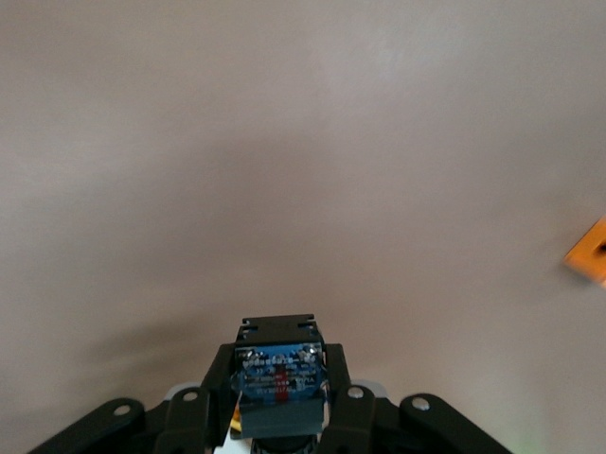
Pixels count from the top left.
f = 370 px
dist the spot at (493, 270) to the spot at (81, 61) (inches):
23.7
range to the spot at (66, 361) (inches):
22.2
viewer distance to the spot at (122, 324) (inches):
21.4
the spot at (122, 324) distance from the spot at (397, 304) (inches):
16.1
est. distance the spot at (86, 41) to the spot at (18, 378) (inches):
20.4
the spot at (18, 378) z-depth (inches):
22.5
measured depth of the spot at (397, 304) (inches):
21.1
